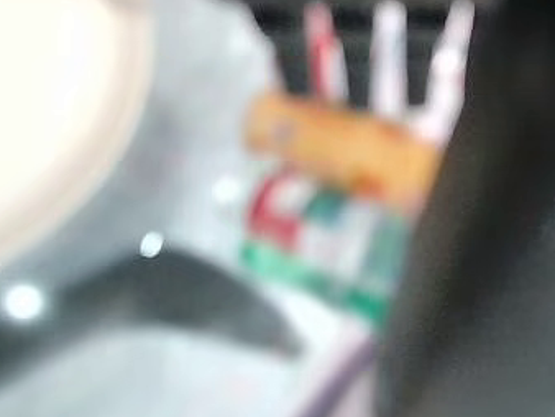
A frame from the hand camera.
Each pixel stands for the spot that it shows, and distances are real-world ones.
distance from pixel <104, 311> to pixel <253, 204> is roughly 11.6 centimetres
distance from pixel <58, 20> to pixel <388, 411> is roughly 21.4 centimetres
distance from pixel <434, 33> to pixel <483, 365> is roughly 9.7 centimetres
